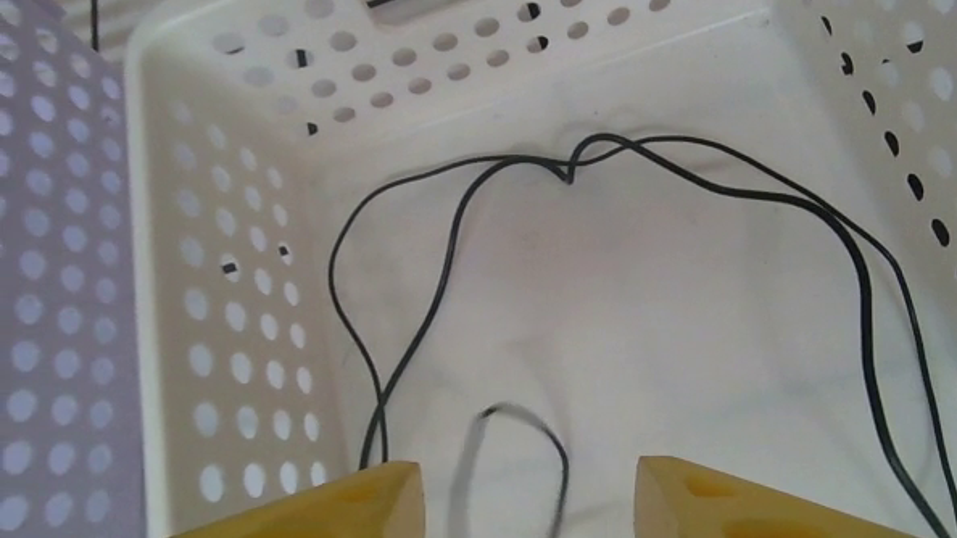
<question>Someone directly behind the camera, looking where it looks, wants to face the white basket located at (664, 316). Should they turn left or right?</question>
<answer>Right</answer>
<question>Which side edge, right or left, would the white basket located at (664, 316) leave the frame through if it took the longest horizontal path out?</question>
<answer>Left</answer>
